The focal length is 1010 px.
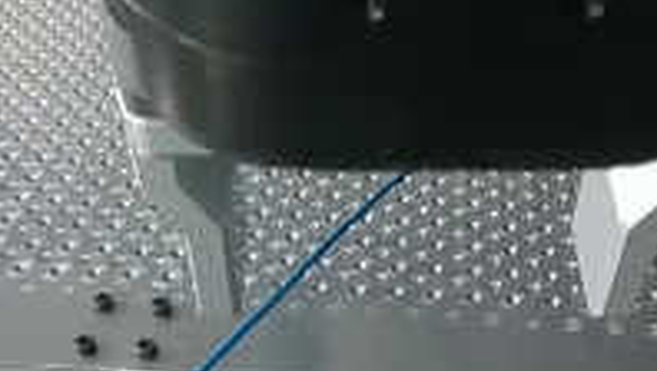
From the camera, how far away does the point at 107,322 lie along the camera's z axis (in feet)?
1.639

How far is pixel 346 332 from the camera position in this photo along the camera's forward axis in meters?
0.493

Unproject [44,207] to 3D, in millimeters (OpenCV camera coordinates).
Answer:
(-161, 13, 576)

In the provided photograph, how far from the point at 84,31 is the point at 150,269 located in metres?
0.276

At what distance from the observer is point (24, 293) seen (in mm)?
517

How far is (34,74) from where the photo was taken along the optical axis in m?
0.696

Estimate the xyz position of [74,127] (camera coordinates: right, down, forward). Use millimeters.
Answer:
(-161, -36, 645)

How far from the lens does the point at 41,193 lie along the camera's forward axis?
0.589 meters

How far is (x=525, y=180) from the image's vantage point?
23.42 inches

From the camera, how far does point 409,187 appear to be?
1.935ft

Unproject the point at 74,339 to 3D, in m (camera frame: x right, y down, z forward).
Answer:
(-0.124, 0.075, 0.490)

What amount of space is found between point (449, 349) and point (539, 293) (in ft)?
0.209

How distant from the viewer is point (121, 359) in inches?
18.83

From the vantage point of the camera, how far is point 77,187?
0.592 metres

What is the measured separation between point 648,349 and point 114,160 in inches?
12.92

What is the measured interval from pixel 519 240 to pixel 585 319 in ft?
0.220

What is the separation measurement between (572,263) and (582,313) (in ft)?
0.124
